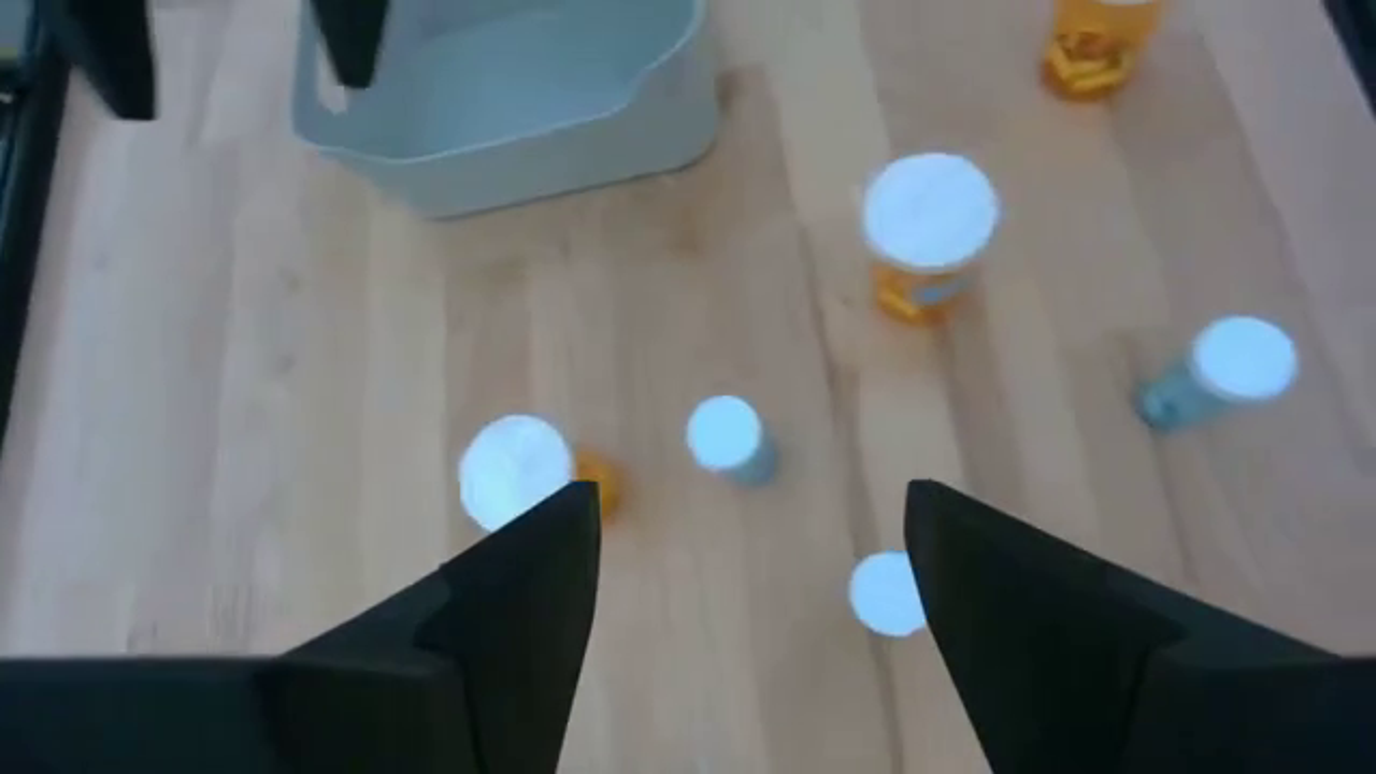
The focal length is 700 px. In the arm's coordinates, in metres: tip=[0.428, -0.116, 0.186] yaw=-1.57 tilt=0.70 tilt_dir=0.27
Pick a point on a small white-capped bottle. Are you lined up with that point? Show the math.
Small white-capped bottle: at (886, 596)
Spot straight below the gripper: (821, 581)
Error right in the image ≈ 0.024 m
Error up in the image ≈ -0.009 m
Image right, in the arm's axes = (cos(yaw), sin(yaw)) = (cos(-1.57), sin(-1.57)) = (0.001, -1.000)
Image up, in the arm's axes = (-sin(yaw), cos(yaw)) = (1.000, 0.001)
Move = error right × image right + error up × image up = 0.024 × (0.001, -1.000) + (-0.009) × (1.000, 0.001) = (-0.009, -0.024) m
New position = tip + move = (0.428, -0.116) + (-0.009, -0.024) = (0.419, -0.140) m
Length of the move = √((-0.009)² + (-0.024)²) = 0.026 m
Lined up (within 0.02 m)? 0.026 ≥ 0.02, so no
